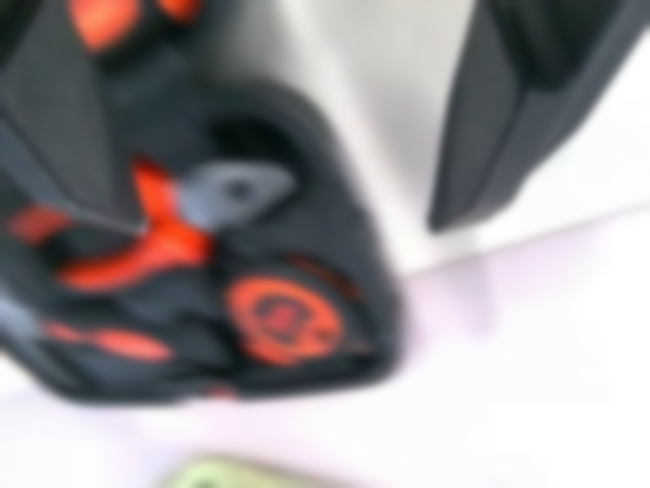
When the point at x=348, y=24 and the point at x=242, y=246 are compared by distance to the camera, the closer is the point at x=348, y=24.
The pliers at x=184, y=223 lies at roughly 16 cm from the camera.
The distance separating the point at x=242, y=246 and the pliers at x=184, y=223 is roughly 2 cm.
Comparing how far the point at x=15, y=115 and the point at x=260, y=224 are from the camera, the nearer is the point at x=15, y=115.
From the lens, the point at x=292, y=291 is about 17 cm away.
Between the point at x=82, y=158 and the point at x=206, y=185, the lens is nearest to the point at x=82, y=158.
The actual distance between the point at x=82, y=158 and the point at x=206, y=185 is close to 7 cm.
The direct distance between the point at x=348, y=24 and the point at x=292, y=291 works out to 9 cm.
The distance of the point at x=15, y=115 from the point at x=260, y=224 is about 10 cm.
